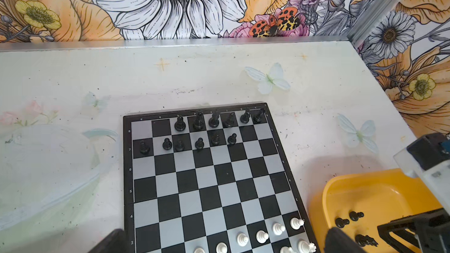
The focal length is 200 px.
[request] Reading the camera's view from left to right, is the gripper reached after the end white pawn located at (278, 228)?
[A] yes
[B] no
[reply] B
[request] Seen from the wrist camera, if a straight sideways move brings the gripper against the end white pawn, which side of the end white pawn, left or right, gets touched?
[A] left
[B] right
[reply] A
